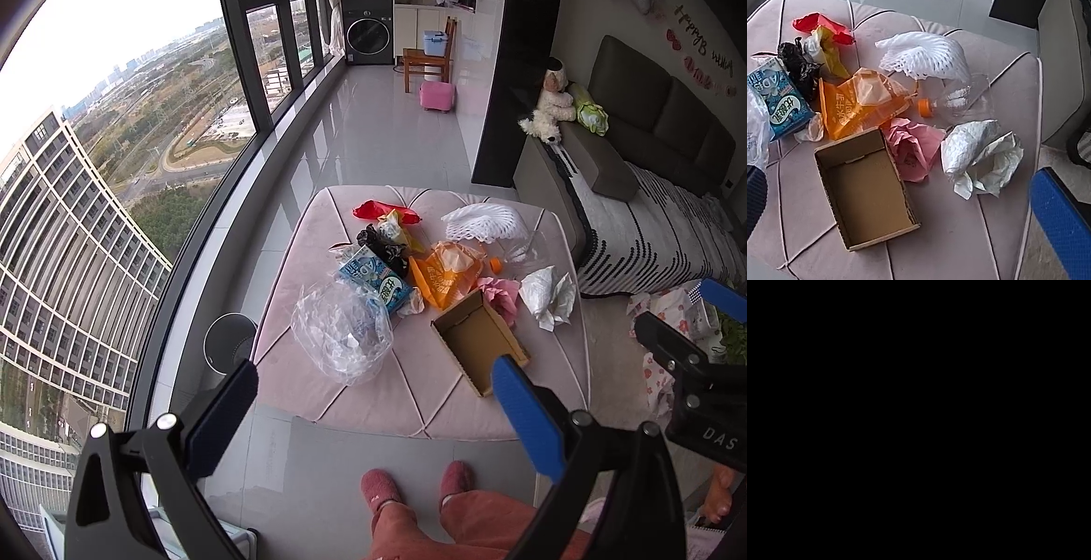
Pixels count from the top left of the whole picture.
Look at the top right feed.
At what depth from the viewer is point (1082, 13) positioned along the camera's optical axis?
1.10 m

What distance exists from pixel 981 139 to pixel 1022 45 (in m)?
1.18

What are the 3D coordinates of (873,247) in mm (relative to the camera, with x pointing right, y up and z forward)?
(-67, -165, 477)

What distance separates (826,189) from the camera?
0.48 m

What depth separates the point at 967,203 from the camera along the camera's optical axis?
1.710ft

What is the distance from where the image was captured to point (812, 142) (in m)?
0.54

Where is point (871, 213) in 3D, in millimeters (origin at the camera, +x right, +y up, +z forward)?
(-73, -116, 502)

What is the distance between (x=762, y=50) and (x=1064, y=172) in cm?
116.5

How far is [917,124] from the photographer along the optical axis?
0.57 m

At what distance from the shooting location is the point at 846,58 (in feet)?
2.06

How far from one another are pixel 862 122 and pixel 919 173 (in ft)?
0.43

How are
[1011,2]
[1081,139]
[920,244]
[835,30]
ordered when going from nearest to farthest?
[920,244]
[835,30]
[1081,139]
[1011,2]

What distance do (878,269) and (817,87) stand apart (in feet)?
1.08

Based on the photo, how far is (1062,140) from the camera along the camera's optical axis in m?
1.16

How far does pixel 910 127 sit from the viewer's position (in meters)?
0.56

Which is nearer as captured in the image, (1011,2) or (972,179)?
(972,179)

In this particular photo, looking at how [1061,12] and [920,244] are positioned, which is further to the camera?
[1061,12]

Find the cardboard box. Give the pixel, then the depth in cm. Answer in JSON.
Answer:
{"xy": [865, 187], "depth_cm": 51.8}
